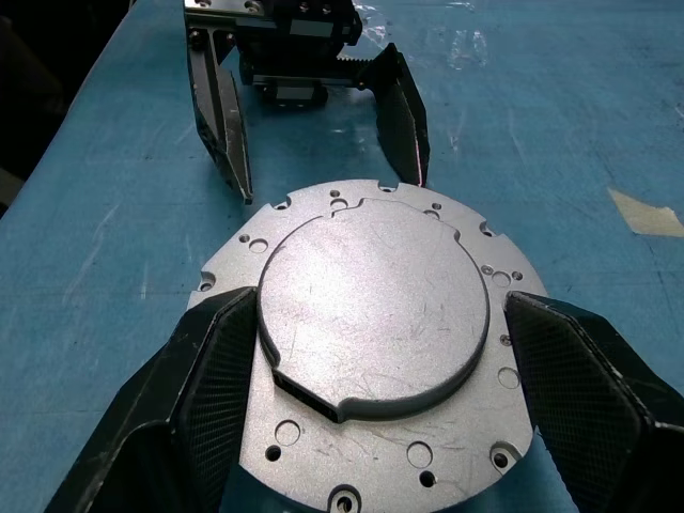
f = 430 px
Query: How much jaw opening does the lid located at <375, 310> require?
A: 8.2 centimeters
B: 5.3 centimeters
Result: B
